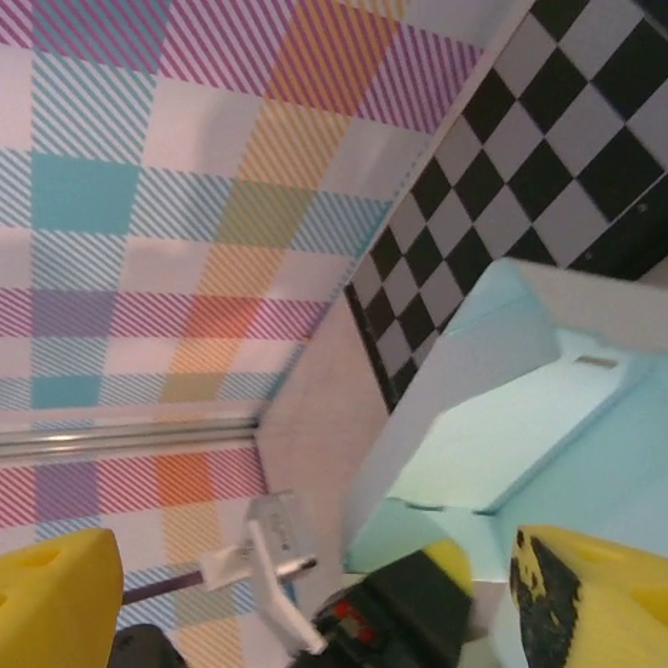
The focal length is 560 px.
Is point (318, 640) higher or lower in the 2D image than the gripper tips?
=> Point (318, 640) is lower in the 2D image.
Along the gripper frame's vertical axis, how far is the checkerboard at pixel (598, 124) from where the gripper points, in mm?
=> The gripper should go 44 millimetres up.
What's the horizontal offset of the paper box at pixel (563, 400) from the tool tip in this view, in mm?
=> 116 millimetres right, approximately.
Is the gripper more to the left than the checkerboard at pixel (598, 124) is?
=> Yes.
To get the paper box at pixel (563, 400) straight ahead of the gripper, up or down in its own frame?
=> Shift down.
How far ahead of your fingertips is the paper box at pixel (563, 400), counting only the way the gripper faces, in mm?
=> Approx. 151 millimetres.
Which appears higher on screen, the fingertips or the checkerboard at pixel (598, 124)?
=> In the photo, the checkerboard at pixel (598, 124) appears higher than the fingertips.
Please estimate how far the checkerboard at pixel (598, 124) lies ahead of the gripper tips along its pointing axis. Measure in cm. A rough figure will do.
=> That'd be 28 centimetres.
